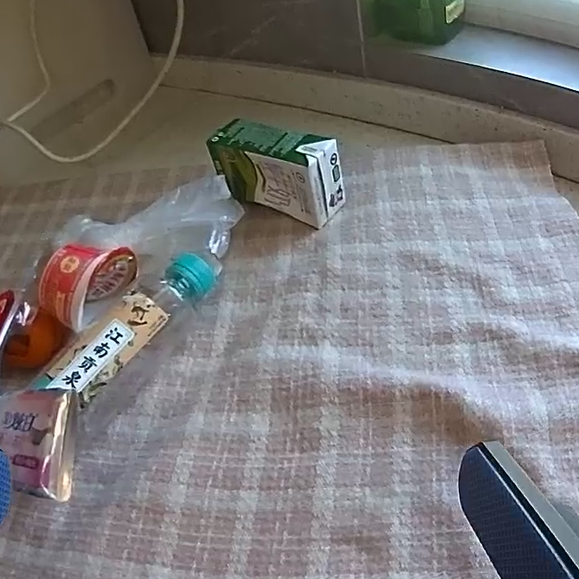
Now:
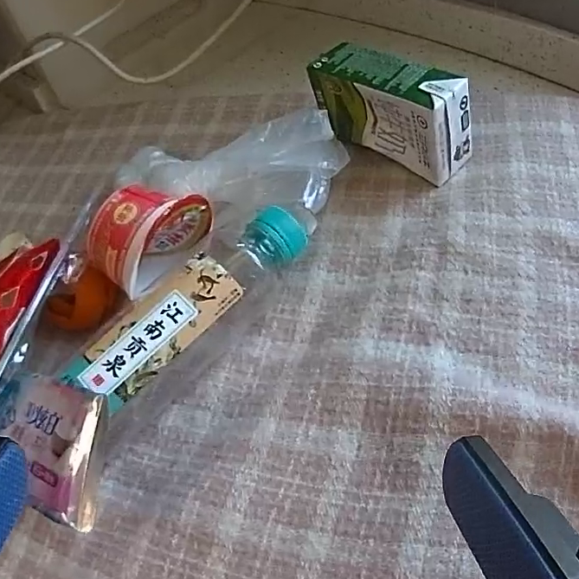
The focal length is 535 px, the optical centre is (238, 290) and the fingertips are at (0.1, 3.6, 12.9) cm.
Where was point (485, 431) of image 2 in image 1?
[368, 398]
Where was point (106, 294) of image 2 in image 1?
[54, 335]
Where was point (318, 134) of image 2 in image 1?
[218, 195]
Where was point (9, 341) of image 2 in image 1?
out of view
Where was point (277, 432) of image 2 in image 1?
[205, 422]
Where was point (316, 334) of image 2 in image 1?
[228, 349]
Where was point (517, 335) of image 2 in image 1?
[387, 329]
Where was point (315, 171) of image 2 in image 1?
[217, 224]
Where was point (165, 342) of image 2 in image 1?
[111, 359]
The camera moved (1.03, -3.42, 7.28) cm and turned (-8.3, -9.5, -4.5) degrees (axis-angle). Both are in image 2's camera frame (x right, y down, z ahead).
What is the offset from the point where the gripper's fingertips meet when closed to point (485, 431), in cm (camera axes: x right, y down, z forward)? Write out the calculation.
Match in image 1: (368, 398)
Lens distortion: too large to triangulate
Depth by eye ≈ 20.7 cm
Right of the camera ≈ 10.7 cm
Down from the camera ≈ 6.1 cm
Offset = (right, down, depth) − fingertips = (10.7, 6.1, 20.7) − (0.1, 3.6, 12.9) = (10.6, 2.5, 7.8) cm
If I closed now, would that point be between the fingertips? no
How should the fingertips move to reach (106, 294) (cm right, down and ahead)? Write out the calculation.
Match in image 1: (54, 335)
Lens distortion: small
Corrected for the turn = (54, 335) rotated by (8.3, 9.5, 4.5) degrees = (149, 246)
Shift in y = 246 − 294 = -48 px
Pixels from centre = 246 − 290 = -44 px
Depth = (focal length × move down − pixels from centre × move ahead) / shift = (535 × (-3.42) − (-44) × 7.28) / (-48) = (-1829.7 − (-320.32)) / (-48) = -1509.38 / (-48) = 31.4 cm
Right of the camera ≈ -8.0 cm
Down from the camera ≈ 0.3 cm
Offset = (right, down, depth) − fingertips = (-8.0, 0.3, 31.4) − (0.1, 3.6, 12.9) = (-8.1, -3.3, 18.5) cm
If I closed now, would that point be between the fingertips? no
